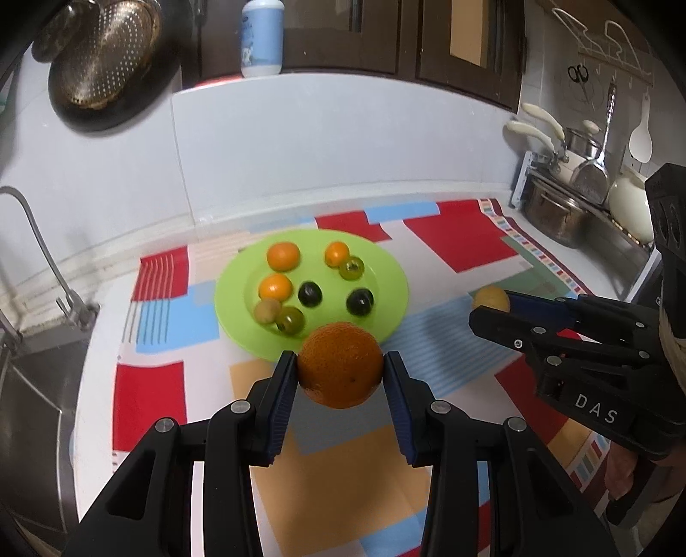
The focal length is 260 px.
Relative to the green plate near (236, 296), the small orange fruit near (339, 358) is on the right in the image.
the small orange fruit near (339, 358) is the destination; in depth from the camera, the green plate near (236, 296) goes closer
